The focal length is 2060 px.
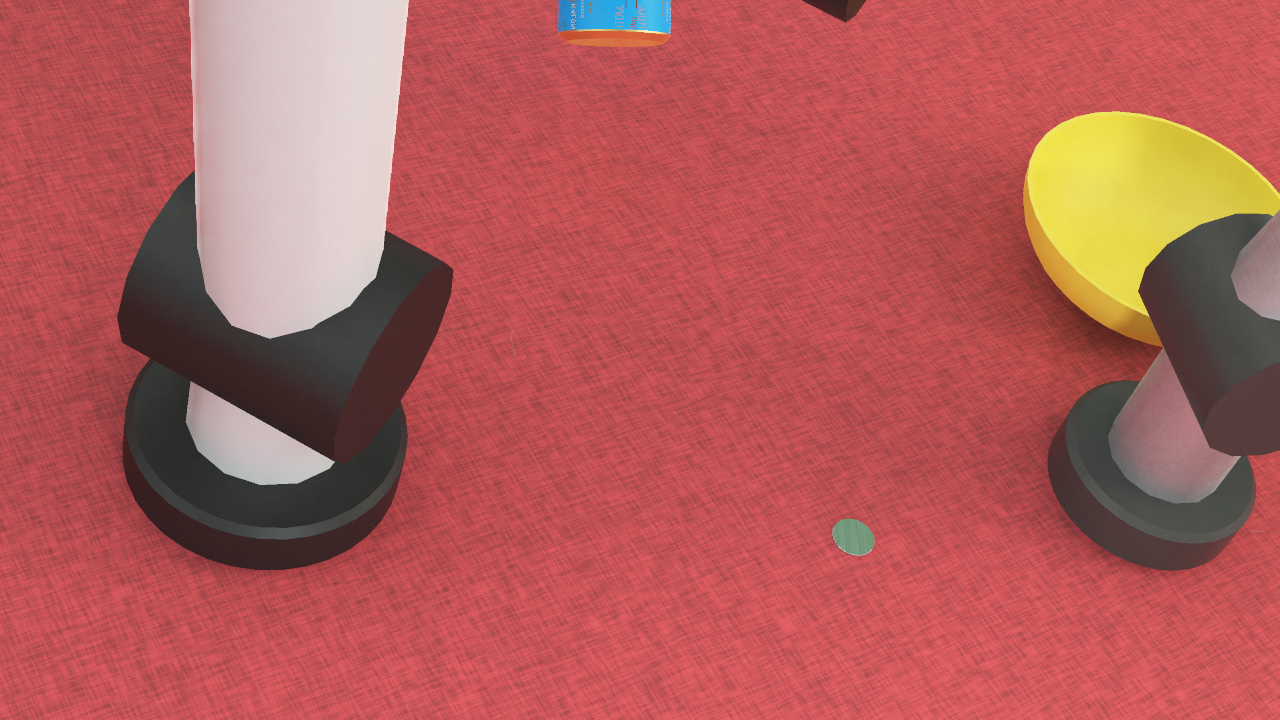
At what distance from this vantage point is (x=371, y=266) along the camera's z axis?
2.999 ft

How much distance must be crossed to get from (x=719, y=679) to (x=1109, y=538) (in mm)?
254

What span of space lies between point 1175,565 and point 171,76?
648 millimetres

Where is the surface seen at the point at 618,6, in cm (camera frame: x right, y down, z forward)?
(-1.2, -20.2, 117.8)

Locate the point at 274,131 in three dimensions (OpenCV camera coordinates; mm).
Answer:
(-141, -88, 795)

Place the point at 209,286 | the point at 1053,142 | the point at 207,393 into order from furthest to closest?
the point at 1053,142
the point at 207,393
the point at 209,286

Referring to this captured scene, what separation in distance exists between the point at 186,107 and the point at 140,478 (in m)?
0.290

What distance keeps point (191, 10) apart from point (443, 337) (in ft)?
1.267

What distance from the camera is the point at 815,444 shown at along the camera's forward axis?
1.163 m

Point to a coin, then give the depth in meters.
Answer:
(853, 537), 1.124 meters

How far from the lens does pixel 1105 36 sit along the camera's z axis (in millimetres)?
1474

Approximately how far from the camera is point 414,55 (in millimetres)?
1288

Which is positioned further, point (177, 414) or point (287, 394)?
point (177, 414)

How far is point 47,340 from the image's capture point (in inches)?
42.56

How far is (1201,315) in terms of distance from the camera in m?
1.067

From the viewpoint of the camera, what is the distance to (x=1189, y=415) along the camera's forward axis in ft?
3.622

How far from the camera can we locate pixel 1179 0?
5.001 feet

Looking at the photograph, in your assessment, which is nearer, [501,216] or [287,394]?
[287,394]
